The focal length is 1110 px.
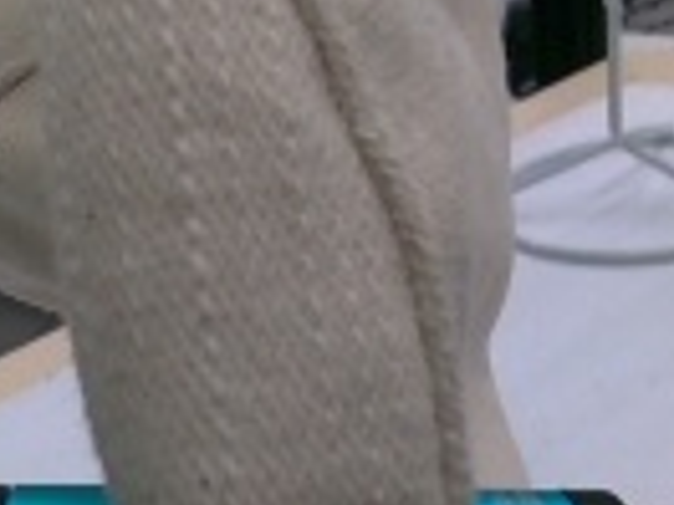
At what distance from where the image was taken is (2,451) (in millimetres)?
429

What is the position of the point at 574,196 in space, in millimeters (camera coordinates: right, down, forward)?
(110, -25, 562)

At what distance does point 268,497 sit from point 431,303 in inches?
0.68

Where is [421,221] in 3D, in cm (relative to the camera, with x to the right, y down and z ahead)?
(0.5, -0.2, 7.5)

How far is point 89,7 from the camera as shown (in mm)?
68

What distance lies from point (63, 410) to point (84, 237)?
401 mm

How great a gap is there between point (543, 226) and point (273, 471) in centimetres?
47.9

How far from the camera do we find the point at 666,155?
1.938 ft

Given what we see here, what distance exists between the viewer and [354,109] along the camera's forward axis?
0.07m

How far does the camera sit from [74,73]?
0.225 ft

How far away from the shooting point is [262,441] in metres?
0.07

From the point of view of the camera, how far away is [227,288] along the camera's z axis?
68mm

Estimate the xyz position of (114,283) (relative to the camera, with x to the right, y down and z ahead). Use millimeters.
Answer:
(-14, 2, 67)

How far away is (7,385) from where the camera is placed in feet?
1.57

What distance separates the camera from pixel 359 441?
0.229ft

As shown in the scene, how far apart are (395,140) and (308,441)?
0.02m

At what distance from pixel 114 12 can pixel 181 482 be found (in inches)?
1.13
